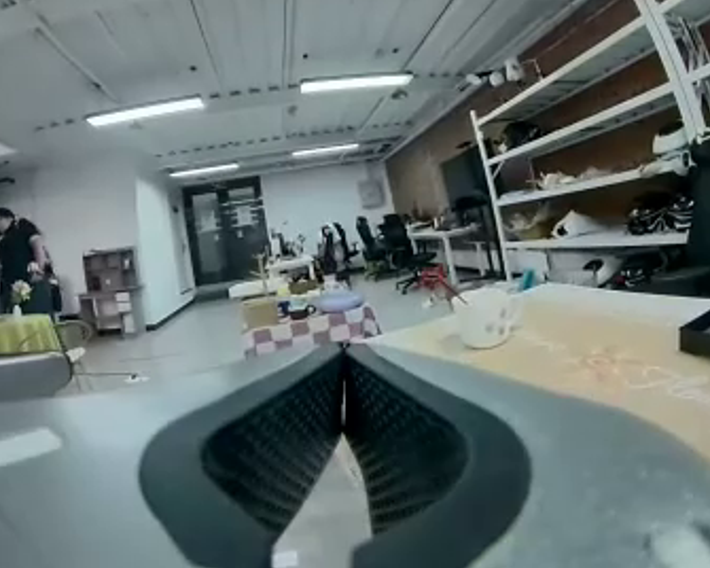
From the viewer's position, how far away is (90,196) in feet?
12.755

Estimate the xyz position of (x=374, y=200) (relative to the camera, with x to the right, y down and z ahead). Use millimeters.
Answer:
(348, -1477, 5577)

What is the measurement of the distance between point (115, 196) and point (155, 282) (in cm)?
147.6

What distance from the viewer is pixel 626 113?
5.047ft

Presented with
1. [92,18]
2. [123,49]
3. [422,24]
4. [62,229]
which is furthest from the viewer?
[62,229]

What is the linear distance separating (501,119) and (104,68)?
155.79 inches

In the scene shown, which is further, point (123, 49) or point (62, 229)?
point (62, 229)

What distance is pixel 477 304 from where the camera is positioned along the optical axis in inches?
22.04

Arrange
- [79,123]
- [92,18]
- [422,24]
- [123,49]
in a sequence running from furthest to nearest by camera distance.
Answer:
[79,123] → [422,24] → [123,49] → [92,18]

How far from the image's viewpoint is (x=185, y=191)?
5026mm

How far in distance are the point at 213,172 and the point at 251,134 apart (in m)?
1.048

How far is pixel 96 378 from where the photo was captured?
8.915 ft

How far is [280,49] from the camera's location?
244.9cm

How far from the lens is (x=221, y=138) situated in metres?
4.508

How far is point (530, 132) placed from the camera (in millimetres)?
2434

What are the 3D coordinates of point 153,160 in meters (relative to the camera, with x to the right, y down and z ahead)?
(-3.460, -1.922, 4.575)

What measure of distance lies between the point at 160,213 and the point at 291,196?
2291 mm

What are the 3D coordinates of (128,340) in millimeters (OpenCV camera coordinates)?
(-3033, 928, 3944)

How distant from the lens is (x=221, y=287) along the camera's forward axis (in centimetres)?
547.7

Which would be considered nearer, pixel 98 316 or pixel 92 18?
pixel 92 18

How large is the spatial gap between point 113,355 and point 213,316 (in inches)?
63.63

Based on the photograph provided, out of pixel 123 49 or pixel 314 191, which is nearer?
pixel 123 49

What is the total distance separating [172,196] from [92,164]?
1.479m
